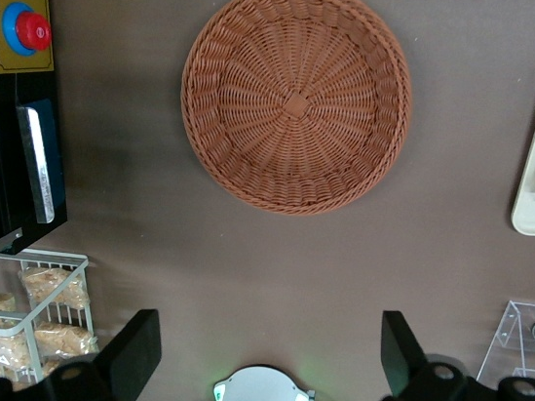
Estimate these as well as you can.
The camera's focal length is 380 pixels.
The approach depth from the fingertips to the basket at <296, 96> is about 0.378 metres.
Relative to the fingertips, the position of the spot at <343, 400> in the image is lower.
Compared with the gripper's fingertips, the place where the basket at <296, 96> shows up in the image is higher.
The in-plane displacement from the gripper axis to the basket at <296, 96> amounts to 0.007 metres right and 0.127 metres up.
